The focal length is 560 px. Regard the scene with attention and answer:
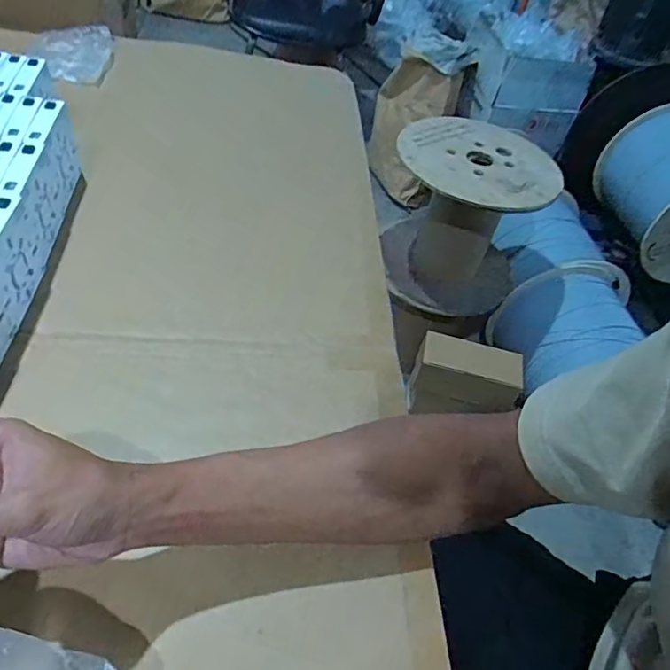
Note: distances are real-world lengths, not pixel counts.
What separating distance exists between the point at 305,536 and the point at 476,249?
3.305 ft

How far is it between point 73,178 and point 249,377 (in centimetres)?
33.0

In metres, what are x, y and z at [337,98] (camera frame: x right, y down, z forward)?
(0.004, -0.387, 0.914)

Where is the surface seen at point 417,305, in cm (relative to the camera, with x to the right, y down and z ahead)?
(18.7, -6.7, 125.9)

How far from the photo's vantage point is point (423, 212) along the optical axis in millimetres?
1995

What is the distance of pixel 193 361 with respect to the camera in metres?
0.503

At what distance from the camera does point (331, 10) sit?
1952 mm

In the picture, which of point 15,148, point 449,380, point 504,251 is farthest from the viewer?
point 504,251

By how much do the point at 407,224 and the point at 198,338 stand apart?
94.5 cm

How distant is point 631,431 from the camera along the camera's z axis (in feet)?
1.012

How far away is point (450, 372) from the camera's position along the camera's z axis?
3.765 ft

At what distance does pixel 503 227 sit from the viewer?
4.651 ft

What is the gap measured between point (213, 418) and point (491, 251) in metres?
1.085

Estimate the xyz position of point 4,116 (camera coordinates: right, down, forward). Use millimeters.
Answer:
(-333, -220, 563)

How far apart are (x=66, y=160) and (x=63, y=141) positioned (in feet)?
0.078

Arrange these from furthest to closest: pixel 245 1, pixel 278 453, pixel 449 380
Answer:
pixel 245 1 → pixel 449 380 → pixel 278 453

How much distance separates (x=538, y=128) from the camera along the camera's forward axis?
1811 millimetres

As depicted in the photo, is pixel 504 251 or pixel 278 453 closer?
pixel 278 453

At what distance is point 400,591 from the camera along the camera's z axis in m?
0.385

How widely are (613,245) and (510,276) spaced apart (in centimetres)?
83.8

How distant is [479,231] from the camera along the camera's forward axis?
1218 mm

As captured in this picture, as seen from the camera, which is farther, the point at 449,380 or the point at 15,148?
the point at 449,380
